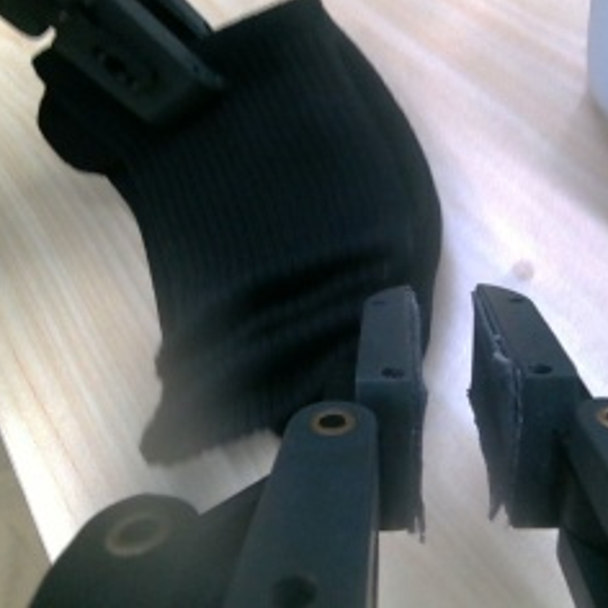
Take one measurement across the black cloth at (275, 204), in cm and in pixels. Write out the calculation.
Real span ~ 9.0 cm
Opposite edges: (145, 245), (423, 158)
Span in the image = sqrt((423 - 145)**2 + (245 - 158)**2) = 291 px
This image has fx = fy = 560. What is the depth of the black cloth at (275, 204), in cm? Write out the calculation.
Distance = focal length * real span / span in the image = 560 * 9.0 / 291 = 17.3 cm
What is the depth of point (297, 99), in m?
0.166
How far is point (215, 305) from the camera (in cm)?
15.9
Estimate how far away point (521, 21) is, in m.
0.205
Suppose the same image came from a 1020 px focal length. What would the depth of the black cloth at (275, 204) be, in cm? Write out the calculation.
Distance = focal length * real span / span in the image = 1020 * 9.0 / 291 = 31.5 cm
